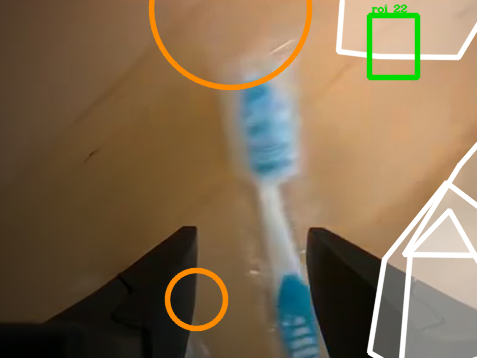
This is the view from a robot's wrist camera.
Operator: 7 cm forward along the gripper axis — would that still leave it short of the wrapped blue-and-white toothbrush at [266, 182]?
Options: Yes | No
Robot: No
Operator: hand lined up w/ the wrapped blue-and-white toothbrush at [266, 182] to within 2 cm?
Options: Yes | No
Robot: Yes
